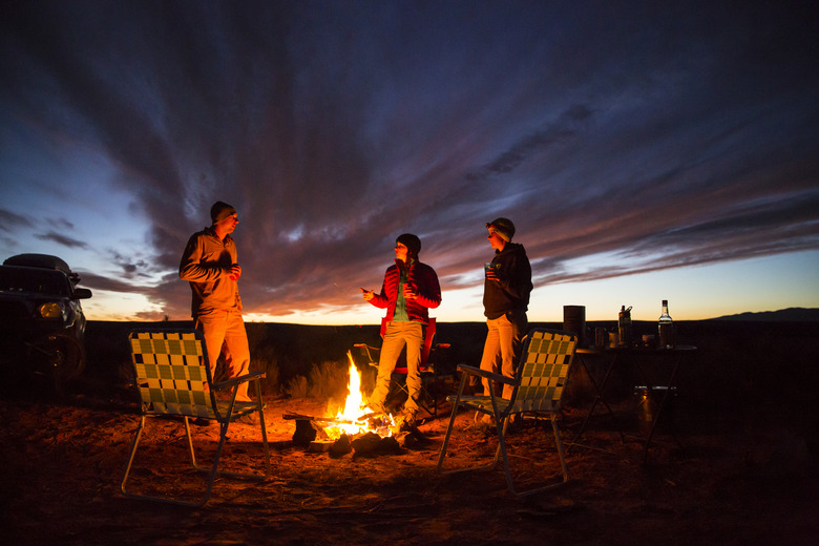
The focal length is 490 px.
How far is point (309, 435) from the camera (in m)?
4.809
